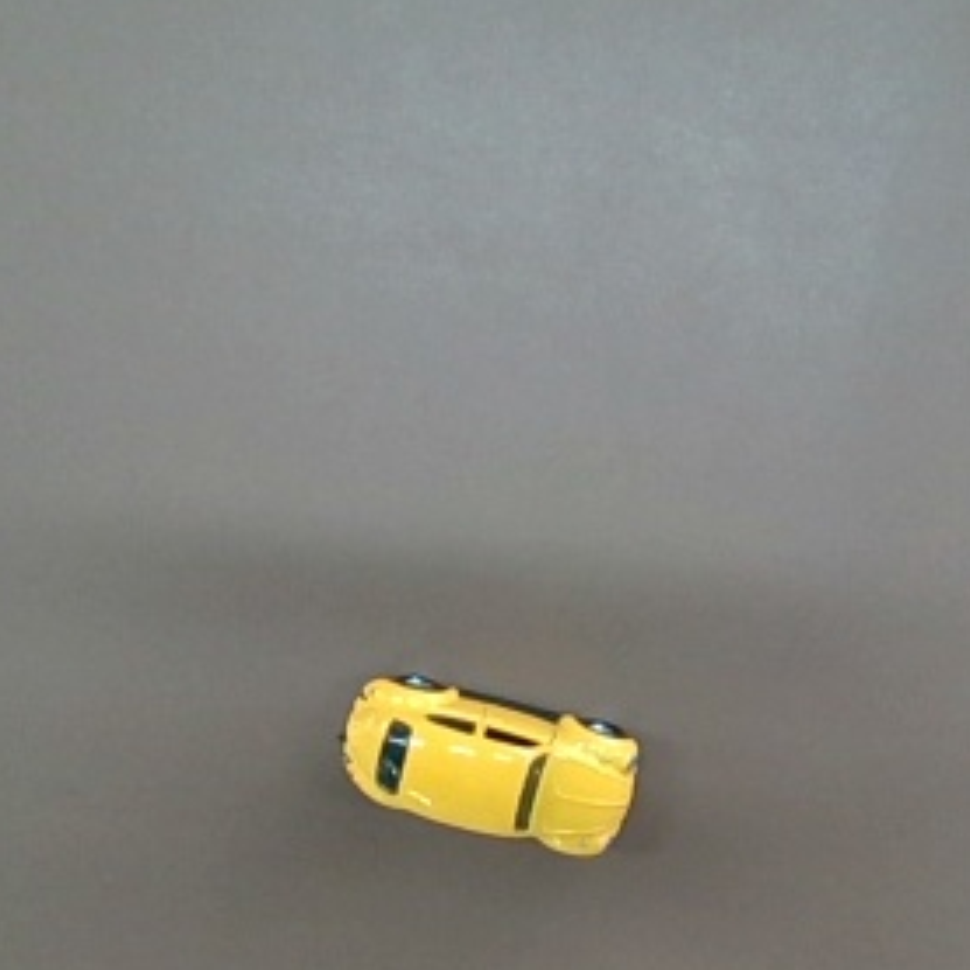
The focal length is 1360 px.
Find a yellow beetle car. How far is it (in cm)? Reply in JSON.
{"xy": [481, 761], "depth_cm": 47.4}
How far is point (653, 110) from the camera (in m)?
0.468
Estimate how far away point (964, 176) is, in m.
0.468
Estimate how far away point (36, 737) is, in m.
0.513
